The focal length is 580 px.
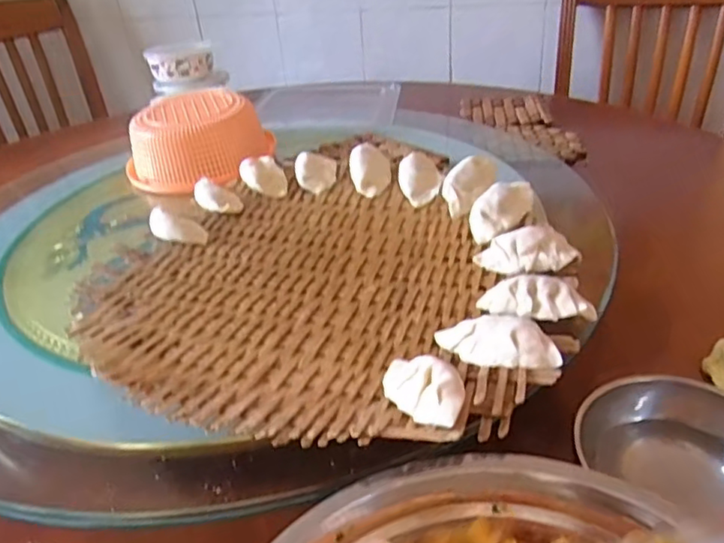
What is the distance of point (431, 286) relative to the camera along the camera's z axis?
45.0 cm

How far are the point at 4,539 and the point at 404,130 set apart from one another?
0.613m

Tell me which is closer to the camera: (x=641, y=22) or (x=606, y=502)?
(x=606, y=502)

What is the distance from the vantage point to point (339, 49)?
1401 mm

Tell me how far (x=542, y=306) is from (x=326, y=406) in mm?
169

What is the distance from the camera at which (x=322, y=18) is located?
1374 mm

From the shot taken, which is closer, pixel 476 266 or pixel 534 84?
pixel 476 266

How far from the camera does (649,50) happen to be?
1187mm

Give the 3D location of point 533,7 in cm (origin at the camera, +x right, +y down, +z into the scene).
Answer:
(37.1, -57.2, 125.9)

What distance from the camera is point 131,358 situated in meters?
0.373

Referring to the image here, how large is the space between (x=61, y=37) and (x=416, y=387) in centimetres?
147.9

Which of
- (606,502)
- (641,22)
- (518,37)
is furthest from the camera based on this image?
(518,37)

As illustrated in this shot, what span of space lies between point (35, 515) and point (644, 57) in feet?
4.246

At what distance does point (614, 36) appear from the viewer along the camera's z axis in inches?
47.10

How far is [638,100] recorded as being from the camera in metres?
1.231

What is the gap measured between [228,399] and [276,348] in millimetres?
60

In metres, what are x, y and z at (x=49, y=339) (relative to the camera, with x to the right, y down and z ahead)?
(-0.238, 0.052, 0.449)

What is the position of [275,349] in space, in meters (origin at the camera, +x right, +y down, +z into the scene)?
(-0.056, 0.051, 0.383)

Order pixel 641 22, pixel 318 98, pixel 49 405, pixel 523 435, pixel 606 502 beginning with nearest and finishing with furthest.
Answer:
pixel 606 502 < pixel 49 405 < pixel 523 435 < pixel 318 98 < pixel 641 22

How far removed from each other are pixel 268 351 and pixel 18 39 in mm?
1364

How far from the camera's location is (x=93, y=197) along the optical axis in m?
0.643

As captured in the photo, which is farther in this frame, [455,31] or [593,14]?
[455,31]

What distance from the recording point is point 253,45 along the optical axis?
4.730ft
